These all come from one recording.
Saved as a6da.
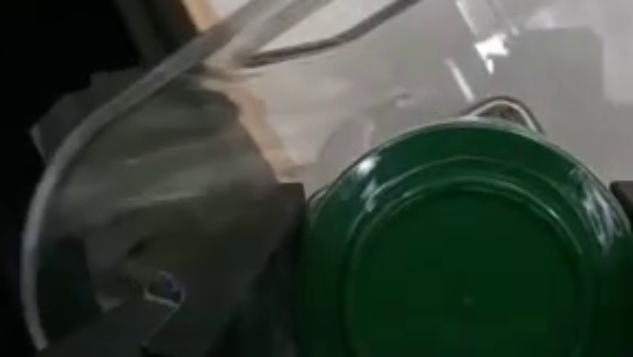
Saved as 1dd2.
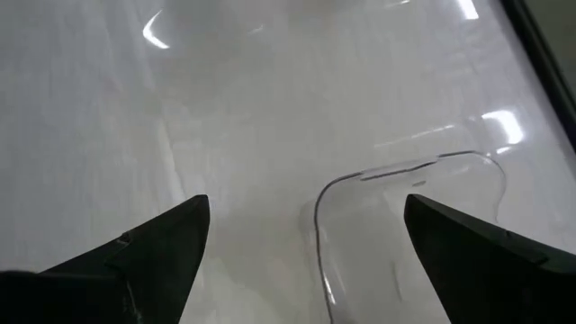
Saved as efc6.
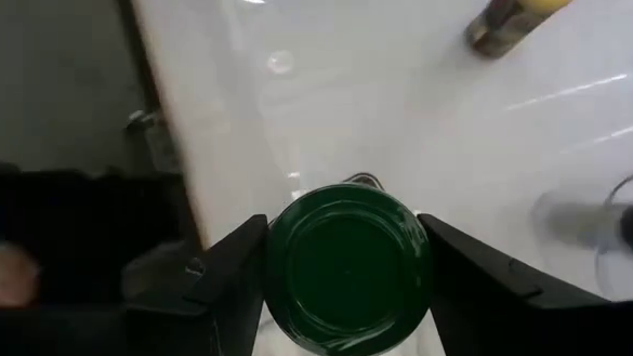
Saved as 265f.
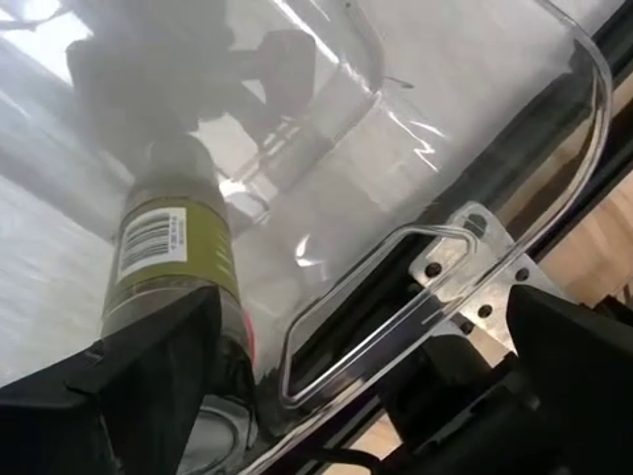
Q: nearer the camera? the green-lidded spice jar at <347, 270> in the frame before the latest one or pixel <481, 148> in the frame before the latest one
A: green-lidded spice jar at <347, 270> in the frame before the latest one
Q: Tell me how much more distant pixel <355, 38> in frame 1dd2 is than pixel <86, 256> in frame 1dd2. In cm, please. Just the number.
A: 31.0
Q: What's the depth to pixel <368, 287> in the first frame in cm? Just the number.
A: 8.9
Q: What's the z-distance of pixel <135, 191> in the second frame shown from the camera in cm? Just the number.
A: 29.9
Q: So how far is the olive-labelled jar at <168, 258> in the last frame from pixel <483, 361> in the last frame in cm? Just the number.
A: 14.1
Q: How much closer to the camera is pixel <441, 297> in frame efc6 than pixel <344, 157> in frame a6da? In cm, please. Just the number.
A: 12.6
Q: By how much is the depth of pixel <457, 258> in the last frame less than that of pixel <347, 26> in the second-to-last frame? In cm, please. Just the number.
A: 15.4
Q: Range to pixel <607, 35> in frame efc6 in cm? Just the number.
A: 37.1
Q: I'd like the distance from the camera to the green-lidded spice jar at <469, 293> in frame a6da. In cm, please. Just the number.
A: 8.7
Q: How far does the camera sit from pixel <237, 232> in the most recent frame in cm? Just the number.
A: 21.3
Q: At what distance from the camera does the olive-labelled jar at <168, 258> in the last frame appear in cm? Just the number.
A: 13.8
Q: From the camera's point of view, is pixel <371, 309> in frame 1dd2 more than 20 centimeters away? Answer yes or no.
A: yes
